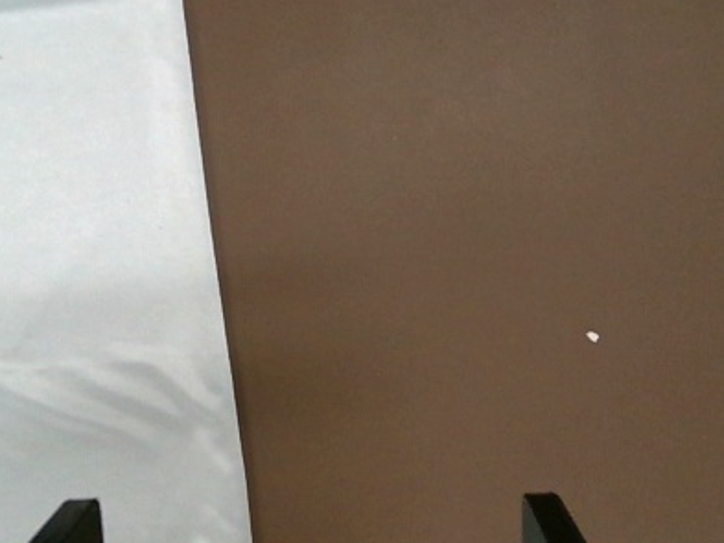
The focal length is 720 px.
Input: In this photo, does point 271,56 lie less than 34 cm from the point the shot was taken from?
(1) No
(2) Yes
Output: (1) No
Input: In this photo, does point 109,317 lie less than 100 cm from the point the shot was taken from?
(1) No
(2) Yes
Output: (2) Yes
Input: In this photo, does point 21,43 lie less than 25 cm from the point the shot was taken from?
(1) No
(2) Yes
Output: (1) No
Input: In this photo, does point 105,81 lie less than 91 cm from the point the shot was taken from?
(1) Yes
(2) No
Output: (1) Yes
Input: In this photo, does point 586,372 lie less than 90 cm from the point the shot was taken from?
(1) Yes
(2) No
Output: (1) Yes
Input: In this photo, does point 417,2 lie less than 90 cm from the point the shot was taken from?
(1) Yes
(2) No
Output: (1) Yes
Input: At what distance from the camera does point 420,525 appear?
(1) 35.6 cm
(2) 61.6 cm
Output: (2) 61.6 cm
